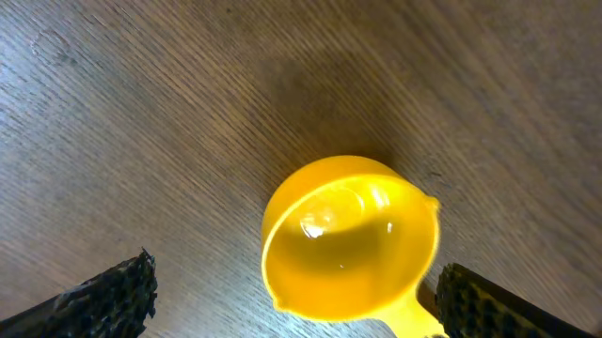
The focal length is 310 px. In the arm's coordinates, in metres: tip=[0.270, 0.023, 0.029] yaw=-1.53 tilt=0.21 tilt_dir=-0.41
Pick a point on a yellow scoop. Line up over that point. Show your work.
Yellow scoop: at (350, 226)
Going straight down, the gripper lands at: (291, 223)
Error right in the picture ≈ 0.026 m
Error up in the picture ≈ -0.002 m
Picture right, in the arm's axes = (cos(yaw), sin(yaw)) = (cos(-1.53), sin(-1.53)) = (0.041, -0.999)
Picture up, in the arm's axes = (-sin(yaw), cos(yaw)) = (0.999, 0.041)
Move = error right × picture right + error up × picture up = 0.026 × (0.041, -0.999) + (-0.002) × (0.999, 0.041) = (-0.001, -0.026) m
Goal = tip + move = (0.270, 0.023) + (-0.001, -0.026) = (0.269, -0.003) m
Distance to move = √((-0.001)² + (-0.026)²) = 0.026 m
Lined up already (within 0.02 m)? 0.026 ≥ 0.02, so no
